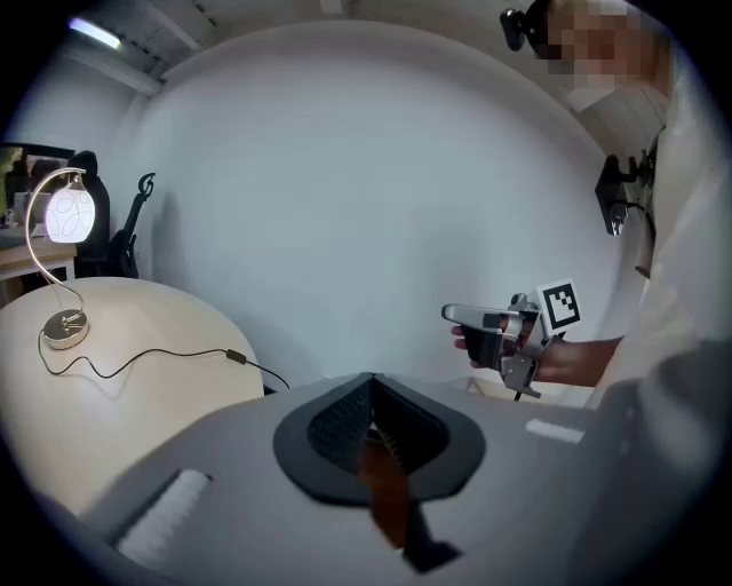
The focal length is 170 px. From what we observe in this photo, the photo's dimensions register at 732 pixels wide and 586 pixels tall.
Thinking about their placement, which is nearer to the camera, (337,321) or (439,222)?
(439,222)

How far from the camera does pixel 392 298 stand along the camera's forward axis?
0.804 meters

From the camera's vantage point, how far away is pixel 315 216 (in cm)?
75.5

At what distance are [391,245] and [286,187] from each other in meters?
0.596

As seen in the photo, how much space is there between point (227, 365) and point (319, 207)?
719 millimetres

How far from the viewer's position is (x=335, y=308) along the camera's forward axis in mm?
832

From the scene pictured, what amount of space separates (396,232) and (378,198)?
17.8 centimetres

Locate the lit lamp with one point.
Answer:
[68,216]

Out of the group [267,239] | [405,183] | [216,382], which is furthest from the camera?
[267,239]

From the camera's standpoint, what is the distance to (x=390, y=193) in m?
0.714

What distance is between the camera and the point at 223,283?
85.0cm

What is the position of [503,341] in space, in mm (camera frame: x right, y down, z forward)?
(193, 72, 205)

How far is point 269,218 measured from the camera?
0.766 m

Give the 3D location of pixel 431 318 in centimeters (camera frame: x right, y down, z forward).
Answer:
(30.9, 13.6, 81.3)

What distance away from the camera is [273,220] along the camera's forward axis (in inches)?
30.20

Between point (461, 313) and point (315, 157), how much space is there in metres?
0.916

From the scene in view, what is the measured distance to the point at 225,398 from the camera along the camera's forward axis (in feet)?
0.955

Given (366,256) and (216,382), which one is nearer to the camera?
(216,382)
